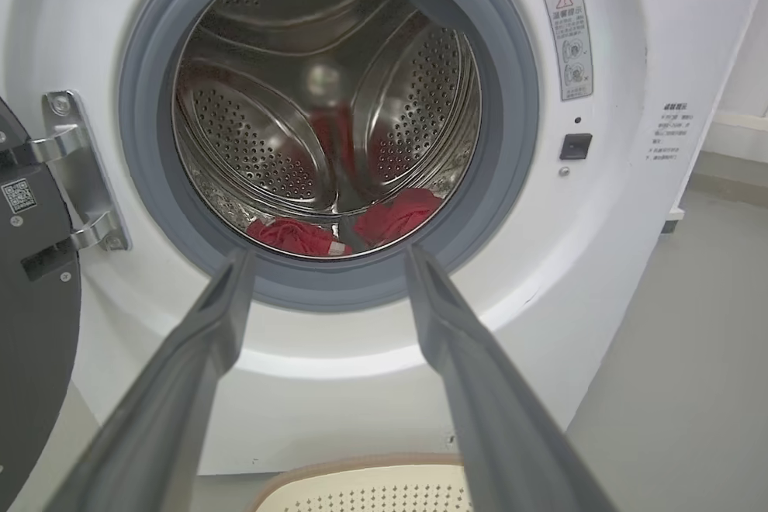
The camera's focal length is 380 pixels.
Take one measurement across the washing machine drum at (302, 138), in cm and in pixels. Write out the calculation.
Actual span ≈ 33.9 cm
Edge pixels: (123, 138), (533, 138)
Span in pixels = 533 - 123 = 410 px
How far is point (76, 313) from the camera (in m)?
0.31
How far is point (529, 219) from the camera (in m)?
0.36
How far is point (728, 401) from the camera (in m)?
0.62
